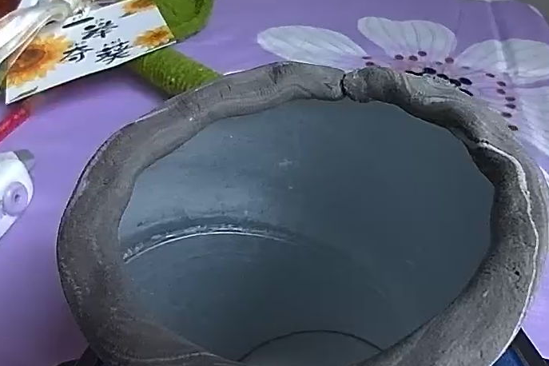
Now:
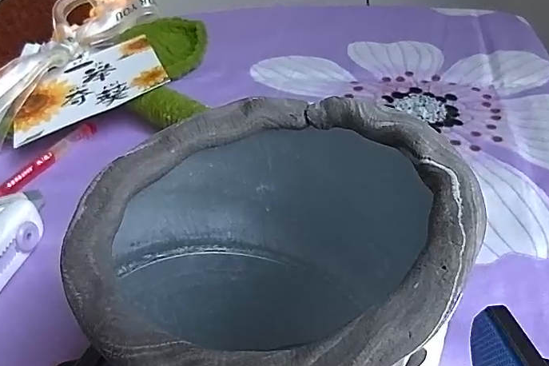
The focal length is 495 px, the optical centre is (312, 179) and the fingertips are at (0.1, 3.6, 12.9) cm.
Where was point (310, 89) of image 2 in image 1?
[323, 61]
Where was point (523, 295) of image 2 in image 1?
[539, 293]
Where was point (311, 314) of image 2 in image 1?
[332, 304]
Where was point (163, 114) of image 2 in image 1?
[167, 77]
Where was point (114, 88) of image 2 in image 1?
[115, 46]
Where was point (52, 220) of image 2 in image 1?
[44, 183]
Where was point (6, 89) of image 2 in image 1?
[2, 43]
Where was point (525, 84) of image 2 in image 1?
[540, 75]
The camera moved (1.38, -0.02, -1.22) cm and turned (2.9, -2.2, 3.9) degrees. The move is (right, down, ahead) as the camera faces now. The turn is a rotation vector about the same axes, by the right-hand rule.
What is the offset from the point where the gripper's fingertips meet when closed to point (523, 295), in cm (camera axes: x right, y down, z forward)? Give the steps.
In image 1: (539, 293)
Lens distortion: too large to triangulate
Depth by eye ≈ 17.7 cm
Right of the camera ≈ 8.2 cm
Down from the camera ≈ 4.5 cm
Offset = (right, down, depth) - fingertips = (8.2, 4.5, 17.7) - (0.1, 3.6, 12.9) = (8.1, 0.9, 4.8) cm
Is that point where the fingertips would close? no
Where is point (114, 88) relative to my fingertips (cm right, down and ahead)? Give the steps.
In image 1: (115, 46)
Lens distortion: too large to triangulate
Depth by eye ≈ 29.6 cm
Right of the camera ≈ -12.7 cm
Down from the camera ≈ -5.8 cm
Offset = (right, down, depth) - fingertips = (-12.7, -5.8, 29.6) - (0.1, 3.6, 12.9) = (-12.8, -9.4, 16.7) cm
Is that point where the fingertips would close? no
